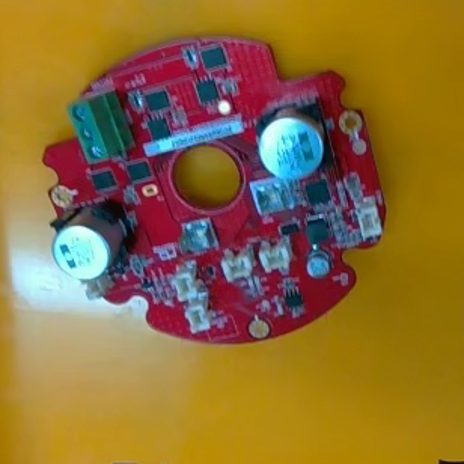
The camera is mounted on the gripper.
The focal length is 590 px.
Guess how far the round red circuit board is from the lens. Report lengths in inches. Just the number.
6.6
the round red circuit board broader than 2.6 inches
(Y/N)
Y.
